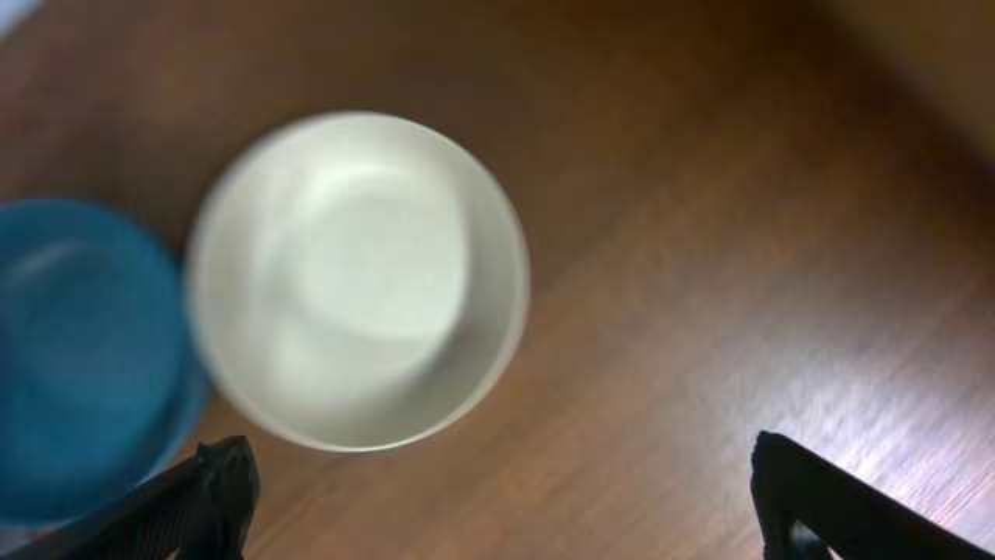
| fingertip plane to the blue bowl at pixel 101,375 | 21.9 centimetres. |
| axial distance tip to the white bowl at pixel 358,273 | 24.3 centimetres. |
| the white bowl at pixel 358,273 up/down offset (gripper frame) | Down 6.9 centimetres. |
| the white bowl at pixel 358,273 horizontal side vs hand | Left. |
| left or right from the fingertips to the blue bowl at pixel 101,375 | Left. |
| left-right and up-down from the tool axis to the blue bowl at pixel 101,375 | Left 27.8 centimetres / down 13.8 centimetres. |
